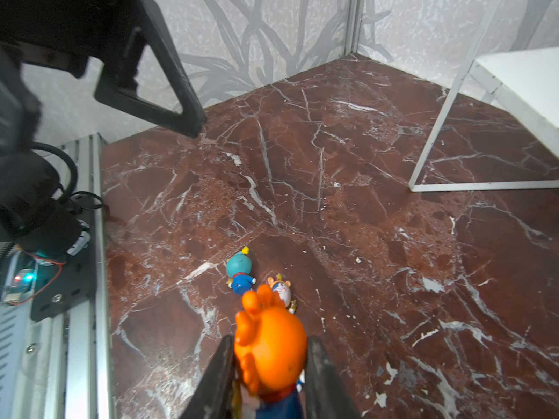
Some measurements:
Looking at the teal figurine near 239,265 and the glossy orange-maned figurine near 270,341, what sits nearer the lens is the glossy orange-maned figurine.
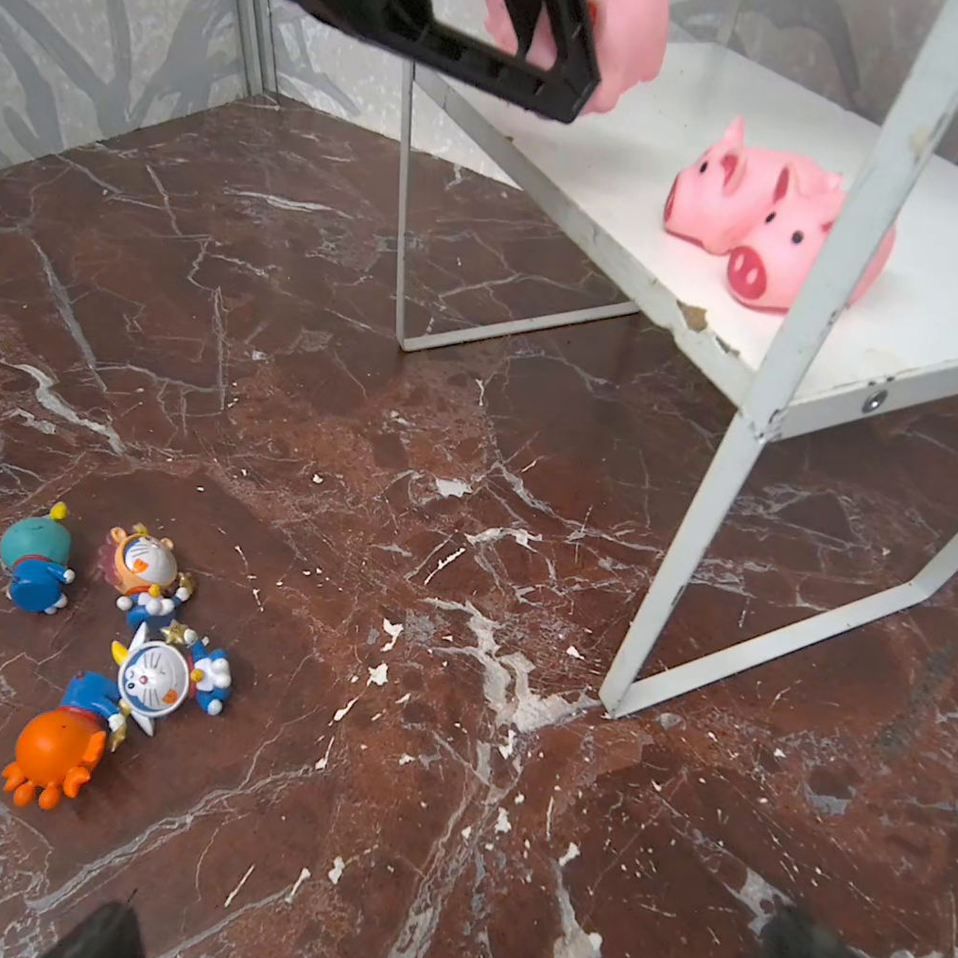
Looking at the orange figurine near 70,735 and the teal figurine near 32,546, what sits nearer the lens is the orange figurine.
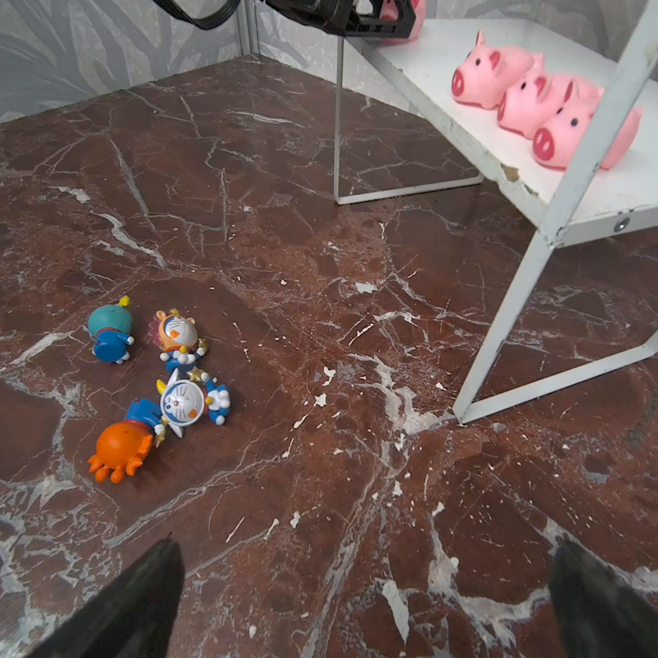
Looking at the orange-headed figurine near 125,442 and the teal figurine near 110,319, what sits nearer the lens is the orange-headed figurine.
